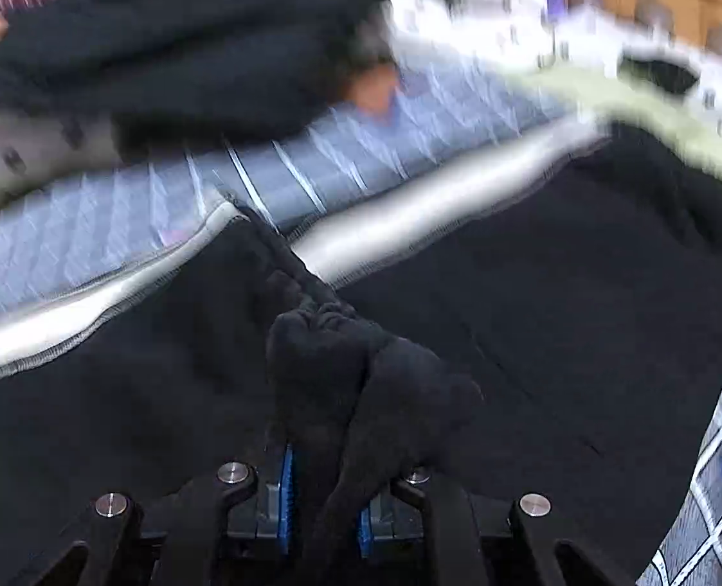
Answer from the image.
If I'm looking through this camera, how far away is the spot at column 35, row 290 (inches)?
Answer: ~10.2 inches
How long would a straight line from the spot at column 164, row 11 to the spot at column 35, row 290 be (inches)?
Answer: ~12.6 inches
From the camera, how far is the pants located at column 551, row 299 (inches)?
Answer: ~7.7 inches
